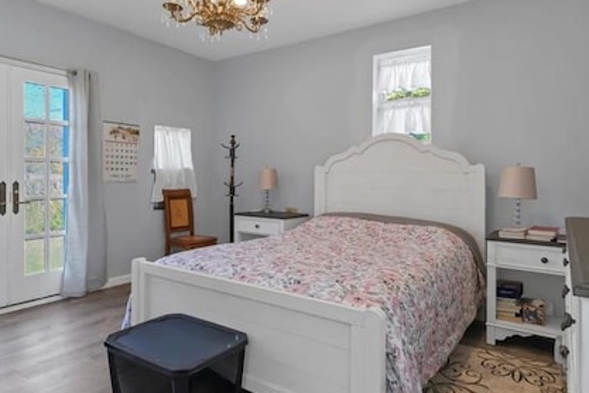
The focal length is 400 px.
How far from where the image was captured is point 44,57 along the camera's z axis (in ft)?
11.4

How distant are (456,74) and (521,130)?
71 centimetres

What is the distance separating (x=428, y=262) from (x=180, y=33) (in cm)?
336

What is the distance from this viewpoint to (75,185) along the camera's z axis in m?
3.66

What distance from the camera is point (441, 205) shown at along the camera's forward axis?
3.35m

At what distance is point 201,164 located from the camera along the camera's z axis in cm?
499

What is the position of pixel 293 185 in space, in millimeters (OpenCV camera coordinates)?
(-20, -118, 4491)

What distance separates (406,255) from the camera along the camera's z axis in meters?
2.46

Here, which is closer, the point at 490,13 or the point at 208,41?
the point at 490,13

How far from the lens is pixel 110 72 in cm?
398

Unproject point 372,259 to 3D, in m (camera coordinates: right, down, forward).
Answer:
(0.45, 0.36, 2.35)

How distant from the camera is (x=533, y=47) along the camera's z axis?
3.12 metres

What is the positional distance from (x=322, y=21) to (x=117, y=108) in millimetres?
2191

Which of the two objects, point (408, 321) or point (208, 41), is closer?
point (408, 321)

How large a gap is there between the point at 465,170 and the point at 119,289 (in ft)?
11.1

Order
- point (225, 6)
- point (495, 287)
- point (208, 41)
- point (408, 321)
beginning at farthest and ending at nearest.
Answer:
point (208, 41) > point (495, 287) > point (225, 6) > point (408, 321)

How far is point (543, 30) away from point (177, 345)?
333 centimetres

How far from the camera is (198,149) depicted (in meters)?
4.95

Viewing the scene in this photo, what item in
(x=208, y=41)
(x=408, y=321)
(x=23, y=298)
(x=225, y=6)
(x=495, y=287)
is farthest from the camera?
(x=208, y=41)

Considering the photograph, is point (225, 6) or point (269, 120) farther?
point (269, 120)

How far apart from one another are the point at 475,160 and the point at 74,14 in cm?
379

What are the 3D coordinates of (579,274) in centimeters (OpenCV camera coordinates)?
(67, 18, 96)

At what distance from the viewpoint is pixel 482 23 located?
3.31 m
